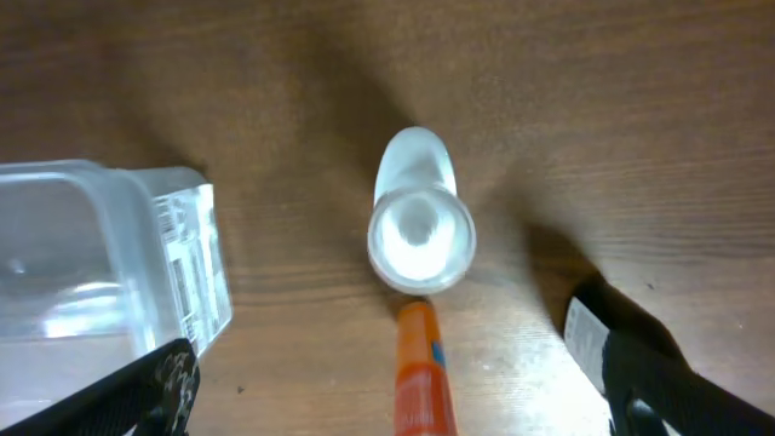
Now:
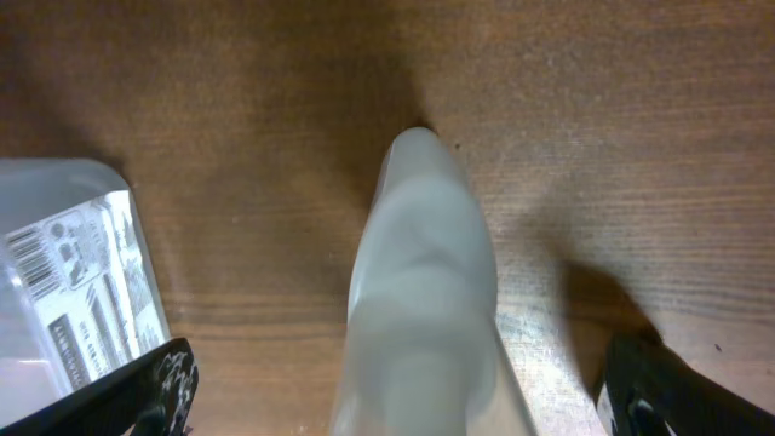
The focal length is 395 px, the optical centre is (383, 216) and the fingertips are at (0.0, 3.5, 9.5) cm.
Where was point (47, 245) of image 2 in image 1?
[172, 210]
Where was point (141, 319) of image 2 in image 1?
[217, 279]
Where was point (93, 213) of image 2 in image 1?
[191, 197]
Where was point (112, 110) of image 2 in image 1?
[200, 133]
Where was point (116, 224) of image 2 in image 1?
[204, 207]
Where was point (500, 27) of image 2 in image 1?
[461, 62]
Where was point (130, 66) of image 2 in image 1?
[215, 103]
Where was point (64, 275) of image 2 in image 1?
[179, 232]
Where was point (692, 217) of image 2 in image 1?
[611, 184]
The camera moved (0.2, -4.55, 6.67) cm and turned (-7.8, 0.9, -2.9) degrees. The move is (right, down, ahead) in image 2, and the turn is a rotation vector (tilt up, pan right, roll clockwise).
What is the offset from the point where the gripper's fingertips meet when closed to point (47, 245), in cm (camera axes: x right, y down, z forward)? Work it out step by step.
Match in image 1: (172, 210)
Lens distortion: small
Without the rotation = (172, 210) rotated by (7.8, -0.9, 2.9) degrees = (163, 144)
Parallax in x = 163 - 47 = 116 px
Pixels from centre = 163 - 383 = -220 px
Depth = (focal length * move right - pixels from centre * move ahead) / parallax = (395 * 0.2 - (-220) * 6.67) / 116 = (79 - (-1467.4)) / 116 = 1546.4 / 116 = 13.3 cm
Right of the camera ~ -11.5 cm
Down from the camera ~ 1.0 cm
Offset = (right, down, depth) - fingertips = (-11.5, 1.0, 13.3) - (0.0, 3.5, 9.5) = (-11.5, -2.5, 3.8) cm
If I closed now, would that point be between the fingertips? no
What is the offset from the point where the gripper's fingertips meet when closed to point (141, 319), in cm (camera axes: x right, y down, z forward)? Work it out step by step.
Match in image 1: (217, 279)
Lens distortion: small
Without the rotation = (217, 279) rotated by (7.8, -0.9, 2.9) degrees = (210, 216)
Parallax in y = 216 - 319 = -103 px
Pixels from centre = 216 - 216 = 0 px
Depth = (focal length * move down - pixels from centre * move ahead) / parallax = (395 * (-4.55) - 0 * 6.67) / (-103) = (-1797.25 - 0) / (-103) = -1797.25 / (-103) = 17.4 cm
Right of the camera ~ -10.8 cm
Down from the camera ~ 4.6 cm
Offset = (right, down, depth) - fingertips = (-10.8, 4.6, 17.4) - (0.0, 3.5, 9.5) = (-10.8, 1.1, 7.9) cm
If I closed now, would that point be between the fingertips? no
